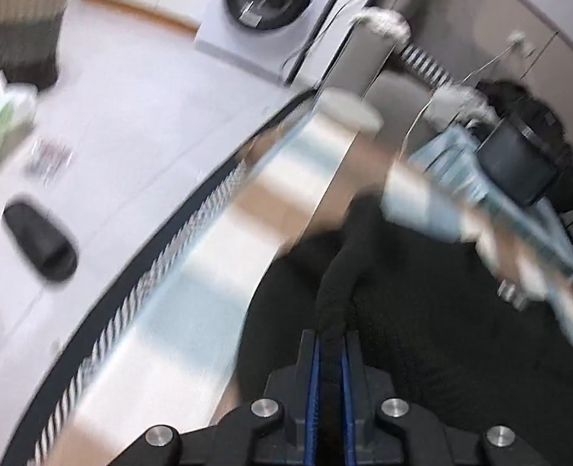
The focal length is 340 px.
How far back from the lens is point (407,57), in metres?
1.68 metres.

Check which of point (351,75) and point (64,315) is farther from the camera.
Point (351,75).

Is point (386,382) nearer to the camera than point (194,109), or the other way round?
Point (386,382).

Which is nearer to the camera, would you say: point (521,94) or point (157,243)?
Point (157,243).

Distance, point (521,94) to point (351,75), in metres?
1.10 metres.

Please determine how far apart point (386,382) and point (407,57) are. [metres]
2.01 metres.

